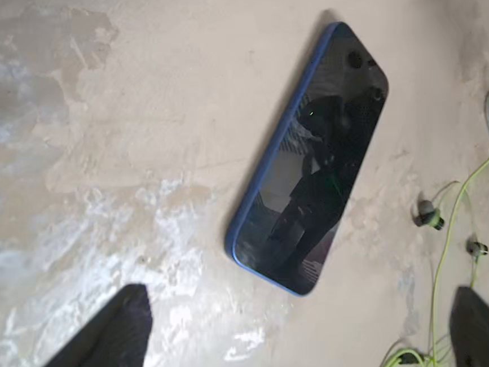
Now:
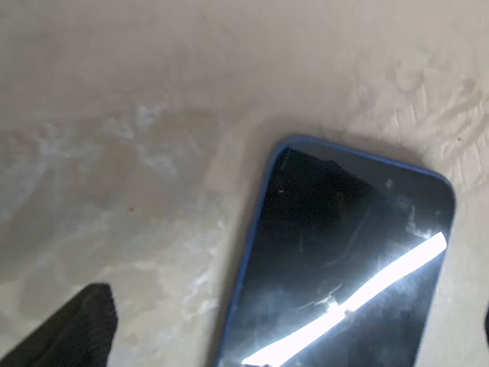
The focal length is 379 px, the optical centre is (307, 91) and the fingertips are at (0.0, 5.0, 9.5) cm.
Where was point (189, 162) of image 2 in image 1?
[187, 223]
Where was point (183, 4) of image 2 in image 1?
[203, 111]
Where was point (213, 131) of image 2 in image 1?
[206, 202]
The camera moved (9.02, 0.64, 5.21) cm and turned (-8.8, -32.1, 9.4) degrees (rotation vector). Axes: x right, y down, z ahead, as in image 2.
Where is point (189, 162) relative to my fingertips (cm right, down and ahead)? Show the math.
Match in image 1: (187, 223)
Lens distortion: small
With the camera's turn undone = (187, 223) rotated by (8.8, 32.1, -9.4) degrees = (423, 159)
Shift in x = 423 - 189 = 234 px
Pixels from centre = 423 - 307 = 116 px
Depth = (focal length · move right - pixels from centre · move ahead) / shift = (379 · 9.02 - 116 · 5.21) / 234 = (3418.58 - 604.36) / 234 = 2814.22 / 234 = 12.0 cm
Right of the camera ≈ -3.8 cm
Down from the camera ≈ 2.1 cm
Offset = (right, down, depth) - fingertips = (-3.8, 2.1, 12.0) - (0.0, 5.0, 9.5) = (-3.8, -2.9, 2.5) cm
Between the fingers? no
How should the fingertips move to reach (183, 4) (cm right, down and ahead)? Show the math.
Match in image 1: (203, 111)
Lens distortion: small
With the camera's turn undone = (203, 111) rotated by (8.8, 32.1, -9.4) degrees = (420, 50)
Shift in x = 420 - 183 = 237 px
Pixels from centre = 420 - 307 = 113 px
Depth = (focal length · move right - pixels from centre · move ahead) / shift = (379 · 9.02 - 113 · 5.21) / 237 = (3418.58 - 588.73) / 237 = 2829.85 / 237 = 11.9 cm
Right of the camera ≈ -3.9 cm
Down from the camera ≈ -2.5 cm
Offset = (right, down, depth) - fingertips = (-3.9, -2.5, 11.9) - (0.0, 5.0, 9.5) = (-3.9, -7.5, 2.4) cm
Between the fingers? no
